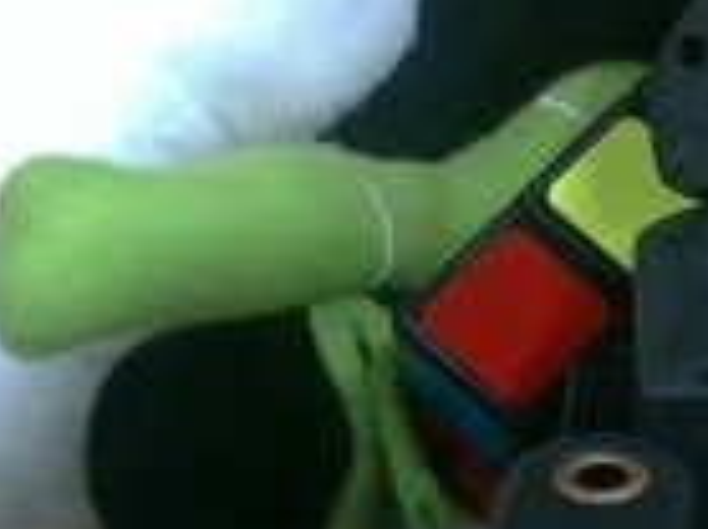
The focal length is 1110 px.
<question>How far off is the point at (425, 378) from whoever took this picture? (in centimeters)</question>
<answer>10.5 centimeters or so.</answer>
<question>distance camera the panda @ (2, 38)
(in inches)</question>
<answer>Approximately 6.1 inches.</answer>
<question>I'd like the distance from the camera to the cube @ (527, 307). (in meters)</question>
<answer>I'd estimate 0.099 meters.</answer>
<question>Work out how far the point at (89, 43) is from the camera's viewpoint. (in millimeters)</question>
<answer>The camera is 154 millimeters from the point at (89, 43).</answer>
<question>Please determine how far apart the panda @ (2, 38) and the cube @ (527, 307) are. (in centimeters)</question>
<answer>8.7 centimeters or so.</answer>
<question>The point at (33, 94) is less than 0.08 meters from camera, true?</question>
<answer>no</answer>
